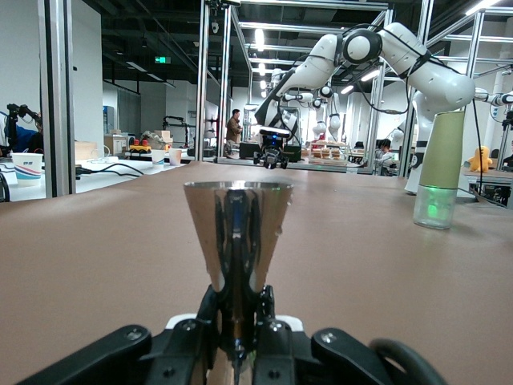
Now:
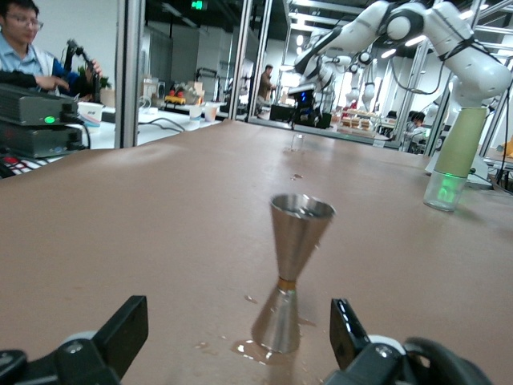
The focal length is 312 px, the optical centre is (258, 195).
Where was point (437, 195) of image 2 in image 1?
[427, 212]
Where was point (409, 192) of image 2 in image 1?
[395, 213]
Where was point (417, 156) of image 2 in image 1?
[392, 177]
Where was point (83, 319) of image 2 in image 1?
out of view
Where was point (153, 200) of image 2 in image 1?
[74, 258]
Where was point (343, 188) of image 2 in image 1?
[322, 216]
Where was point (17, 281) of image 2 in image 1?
out of view
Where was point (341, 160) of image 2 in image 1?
[317, 189]
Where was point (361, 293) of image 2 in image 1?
hidden
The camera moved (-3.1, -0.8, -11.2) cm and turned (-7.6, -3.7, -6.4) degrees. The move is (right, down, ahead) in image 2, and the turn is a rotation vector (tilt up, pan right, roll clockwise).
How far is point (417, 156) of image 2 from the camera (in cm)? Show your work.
In image 1: (392, 177)
Lens distortion: small
Corrected for the turn = (392, 177) rotated by (7.6, 3.7, 6.4) degrees = (422, 151)
Shift in x = 422 − 417 = 5 px, too small to triangulate
Estimated depth ≈ 172.3 cm
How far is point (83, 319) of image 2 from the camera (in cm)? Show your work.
In image 1: out of view, so can't triangulate
Estimated depth ≈ 24.4 cm
